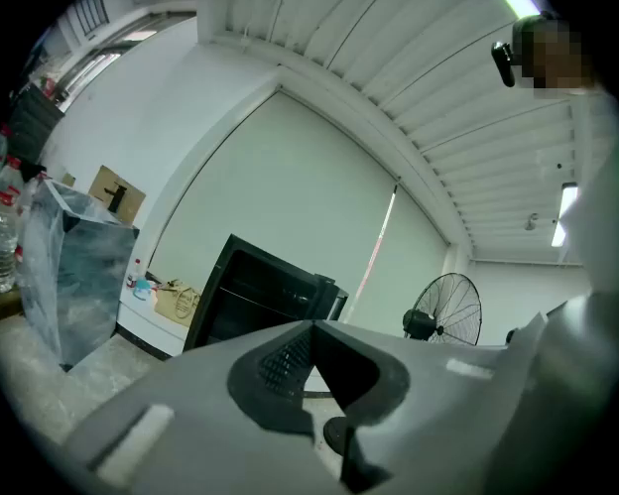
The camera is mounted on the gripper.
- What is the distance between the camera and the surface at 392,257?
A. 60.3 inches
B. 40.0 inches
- A
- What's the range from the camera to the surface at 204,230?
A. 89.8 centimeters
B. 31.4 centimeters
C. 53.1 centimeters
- A
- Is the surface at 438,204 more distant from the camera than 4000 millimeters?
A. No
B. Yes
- A
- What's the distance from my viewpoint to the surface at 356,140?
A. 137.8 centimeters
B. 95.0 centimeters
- A
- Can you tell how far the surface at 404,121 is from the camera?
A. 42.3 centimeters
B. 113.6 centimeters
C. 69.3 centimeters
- B
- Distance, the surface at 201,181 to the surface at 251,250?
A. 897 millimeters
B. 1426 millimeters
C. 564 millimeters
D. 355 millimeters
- A
